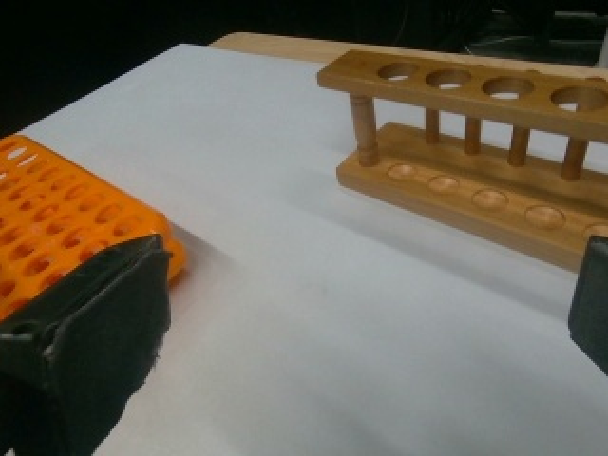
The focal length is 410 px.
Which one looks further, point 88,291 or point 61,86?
point 61,86

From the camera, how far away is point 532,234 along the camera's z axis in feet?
0.690

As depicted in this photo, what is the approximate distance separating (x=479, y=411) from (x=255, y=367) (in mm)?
107

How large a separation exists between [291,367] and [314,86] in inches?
12.12

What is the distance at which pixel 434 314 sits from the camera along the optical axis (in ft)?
0.680

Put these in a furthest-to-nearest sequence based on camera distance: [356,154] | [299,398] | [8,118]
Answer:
1. [8,118]
2. [356,154]
3. [299,398]

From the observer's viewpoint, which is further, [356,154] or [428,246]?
[356,154]

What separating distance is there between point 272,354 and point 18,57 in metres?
0.997

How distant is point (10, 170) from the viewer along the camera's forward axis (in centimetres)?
32.4

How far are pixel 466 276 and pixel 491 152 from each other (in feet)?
0.308

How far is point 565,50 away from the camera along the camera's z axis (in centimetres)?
160.4

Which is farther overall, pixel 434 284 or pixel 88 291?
pixel 434 284

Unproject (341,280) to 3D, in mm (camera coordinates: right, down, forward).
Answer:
(22, 30, 237)

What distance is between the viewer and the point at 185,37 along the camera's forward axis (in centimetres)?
130.8

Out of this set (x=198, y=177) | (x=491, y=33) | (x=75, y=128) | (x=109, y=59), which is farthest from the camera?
(x=491, y=33)

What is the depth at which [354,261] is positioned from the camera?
0.245 meters

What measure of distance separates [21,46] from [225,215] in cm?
88.7

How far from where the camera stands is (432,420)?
172 millimetres

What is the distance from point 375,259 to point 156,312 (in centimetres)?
17.7

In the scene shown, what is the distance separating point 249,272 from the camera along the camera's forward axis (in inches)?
10.17

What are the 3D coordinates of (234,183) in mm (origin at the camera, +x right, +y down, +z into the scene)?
(-54, -36, 332)

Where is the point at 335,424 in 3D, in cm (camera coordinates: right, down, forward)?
(1.4, 8.6, 18.1)

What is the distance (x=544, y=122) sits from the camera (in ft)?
0.551
